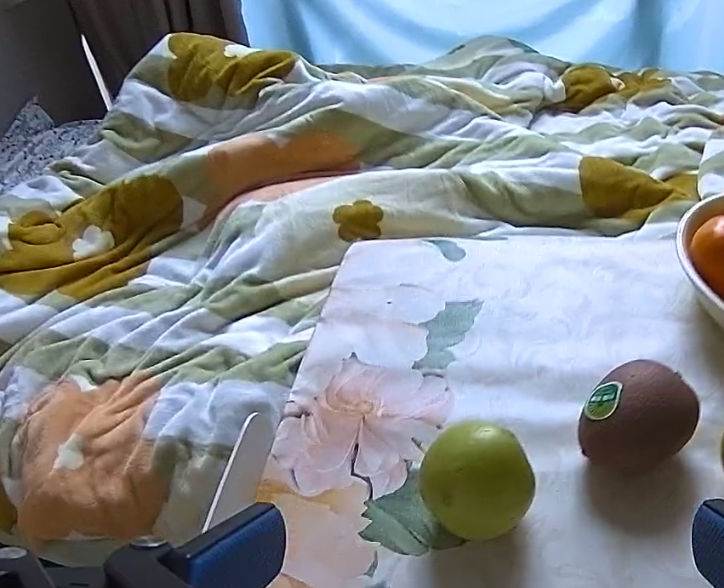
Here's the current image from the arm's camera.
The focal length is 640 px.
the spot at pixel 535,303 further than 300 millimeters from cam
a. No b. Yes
b

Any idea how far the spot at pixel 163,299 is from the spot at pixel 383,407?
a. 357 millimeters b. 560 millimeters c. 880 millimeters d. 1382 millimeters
b

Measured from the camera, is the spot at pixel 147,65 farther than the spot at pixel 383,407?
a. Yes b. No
a

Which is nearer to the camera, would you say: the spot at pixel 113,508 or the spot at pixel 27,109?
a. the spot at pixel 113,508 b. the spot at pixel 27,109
a

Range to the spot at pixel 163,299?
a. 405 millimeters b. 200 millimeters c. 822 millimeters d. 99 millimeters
c

